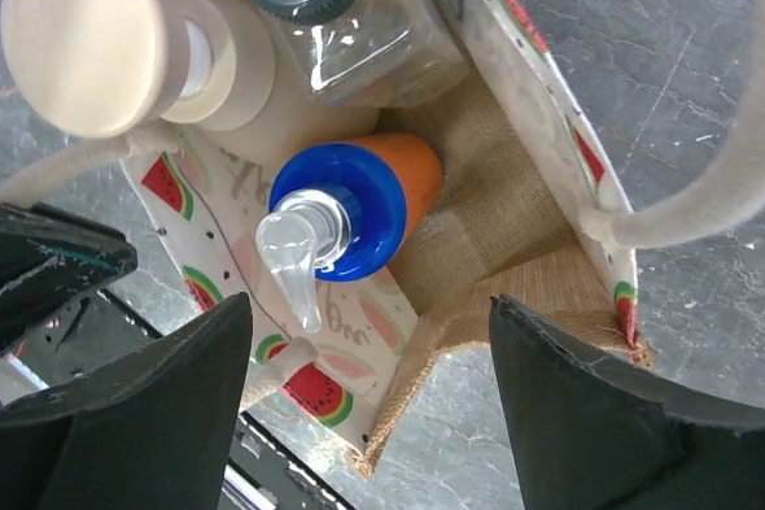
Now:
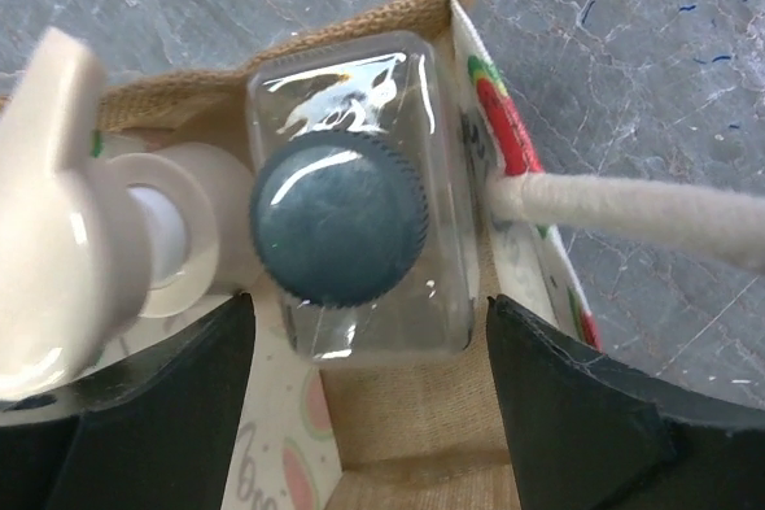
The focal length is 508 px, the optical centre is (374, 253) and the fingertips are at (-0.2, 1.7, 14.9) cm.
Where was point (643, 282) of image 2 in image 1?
[592, 76]
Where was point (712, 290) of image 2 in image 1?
[654, 63]
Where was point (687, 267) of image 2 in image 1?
[626, 50]
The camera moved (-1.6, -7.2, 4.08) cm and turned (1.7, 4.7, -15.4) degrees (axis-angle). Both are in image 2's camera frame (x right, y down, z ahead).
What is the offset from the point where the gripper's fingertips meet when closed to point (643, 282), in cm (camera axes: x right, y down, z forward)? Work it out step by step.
Same point in image 1: (592, 76)
Lens distortion: small
Without the rotation = (592, 76) rotated by (-1.7, -4.7, 15.4) degrees = (578, 154)
Disparity in y = 154 − 282 = -128 px
Pixels from centre = 154 − 253 = -99 px
Depth = (focal length × move down − pixels from centre × move ahead) ÷ disparity = (508 × (-7.2) − (-99) × 4.08) ÷ (-128) = (-3657.6 − (-403.92)) ÷ (-128) = -3253.68 ÷ (-128) = 25.4 cm
Right of the camera = (x − centre x) × depth ÷ focal length = (643 − 374) × 25.4 ÷ 508 = 13.4 cm
Down from the camera = (y − centre y) × depth ÷ focal length = (282 − 253) × 25.4 ÷ 508 = 1.4 cm
From the fingertips = (right, down, depth) − fingertips = (13.4, 1.4, 25.4) − (-0.2, 1.7, 14.9) = (13.6, -0.3, 10.5) cm
Is that point where the fingertips would close? no
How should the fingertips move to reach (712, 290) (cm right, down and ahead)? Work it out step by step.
Same point in image 1: (654, 63)
Lens distortion: small
Without the rotation = (654, 63) rotated by (-1.7, -4.7, 15.4) degrees = (636, 159)
Disparity in y = 159 − 290 = -131 px
Pixels from centre = 159 − 253 = -94 px
Depth = (focal length × move down − pixels from centre × move ahead) ÷ disparity = (508 × (-7.2) − (-94) × 4.08) ÷ (-131) = (-3657.6 − (-383.52)) ÷ (-131) = -3274.08 ÷ (-131) = 25.0 cm
Right of the camera ≈ 16.9 cm
Down from the camera ≈ 1.8 cm
From the fingertips = (right, down, depth) − fingertips = (16.9, 1.8, 25.0) − (-0.2, 1.7, 14.9) = (17.1, 0.1, 10.1) cm
Is that point where the fingertips would close? no
